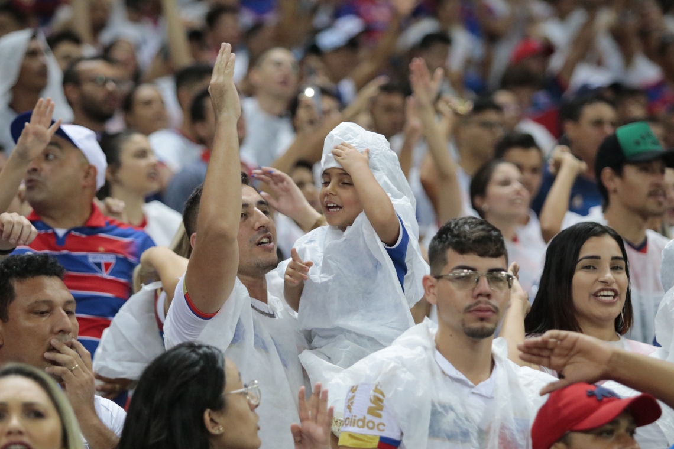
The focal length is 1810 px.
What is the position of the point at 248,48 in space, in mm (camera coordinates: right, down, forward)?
(-952, -1883, 19391)

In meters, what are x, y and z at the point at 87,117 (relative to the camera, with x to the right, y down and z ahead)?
(-1.90, -0.82, 13.78)

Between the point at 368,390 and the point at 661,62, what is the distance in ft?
52.0

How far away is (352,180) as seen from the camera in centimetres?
757

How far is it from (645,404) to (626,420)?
8 centimetres

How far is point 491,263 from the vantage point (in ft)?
21.6

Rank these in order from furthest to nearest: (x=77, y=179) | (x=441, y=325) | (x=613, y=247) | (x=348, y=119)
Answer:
(x=348, y=119)
(x=77, y=179)
(x=613, y=247)
(x=441, y=325)

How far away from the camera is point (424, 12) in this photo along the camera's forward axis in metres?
21.8

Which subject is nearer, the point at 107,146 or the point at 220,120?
the point at 220,120

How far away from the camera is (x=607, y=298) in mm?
8008

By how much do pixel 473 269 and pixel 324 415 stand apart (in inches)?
33.7

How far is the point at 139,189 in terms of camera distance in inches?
458

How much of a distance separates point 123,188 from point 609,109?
466 centimetres

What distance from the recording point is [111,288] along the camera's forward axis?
9.49 m

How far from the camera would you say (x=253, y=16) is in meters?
21.8

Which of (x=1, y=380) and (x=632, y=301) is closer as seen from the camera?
(x=1, y=380)

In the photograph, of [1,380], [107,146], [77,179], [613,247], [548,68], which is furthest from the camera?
[548,68]

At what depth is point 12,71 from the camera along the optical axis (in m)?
13.8

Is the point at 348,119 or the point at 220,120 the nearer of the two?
the point at 220,120

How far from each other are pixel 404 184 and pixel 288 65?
759cm

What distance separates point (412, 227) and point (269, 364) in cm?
92

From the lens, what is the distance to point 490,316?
633 centimetres

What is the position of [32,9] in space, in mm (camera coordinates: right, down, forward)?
(-3072, -2176, 18297)
